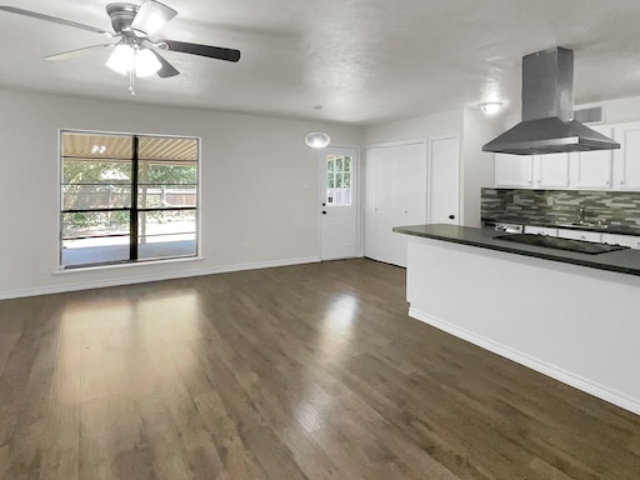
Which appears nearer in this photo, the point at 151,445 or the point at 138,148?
the point at 151,445

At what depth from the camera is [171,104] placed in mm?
5886

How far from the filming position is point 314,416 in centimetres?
257

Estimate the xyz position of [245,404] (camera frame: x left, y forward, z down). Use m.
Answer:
(0.47, 2.71, 1.04)

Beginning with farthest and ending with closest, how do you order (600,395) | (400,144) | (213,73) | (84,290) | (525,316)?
(400,144), (84,290), (213,73), (525,316), (600,395)

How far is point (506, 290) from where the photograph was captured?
347 cm

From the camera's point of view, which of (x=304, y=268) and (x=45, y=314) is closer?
(x=45, y=314)

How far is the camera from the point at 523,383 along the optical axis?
3.04 metres

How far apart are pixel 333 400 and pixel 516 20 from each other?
9.03 feet

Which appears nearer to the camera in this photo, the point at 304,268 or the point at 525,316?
the point at 525,316

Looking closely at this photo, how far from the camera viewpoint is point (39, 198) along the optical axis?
17.6 feet

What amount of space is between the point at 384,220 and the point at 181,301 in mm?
3876

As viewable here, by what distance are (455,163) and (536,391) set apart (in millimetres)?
3953

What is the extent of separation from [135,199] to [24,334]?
2.43 metres

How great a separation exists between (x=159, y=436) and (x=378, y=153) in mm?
6197

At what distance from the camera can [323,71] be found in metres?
4.11

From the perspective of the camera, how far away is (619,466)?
210cm

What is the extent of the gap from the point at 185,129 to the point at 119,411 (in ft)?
14.9

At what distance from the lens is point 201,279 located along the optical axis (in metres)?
6.28

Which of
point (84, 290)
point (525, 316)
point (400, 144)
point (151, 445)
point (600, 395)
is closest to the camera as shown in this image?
point (151, 445)

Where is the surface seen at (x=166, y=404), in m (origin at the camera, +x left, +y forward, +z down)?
(0.97, 2.71, 1.04)

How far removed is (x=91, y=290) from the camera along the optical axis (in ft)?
18.5

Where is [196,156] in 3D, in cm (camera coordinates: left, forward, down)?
(183, 643, -124)
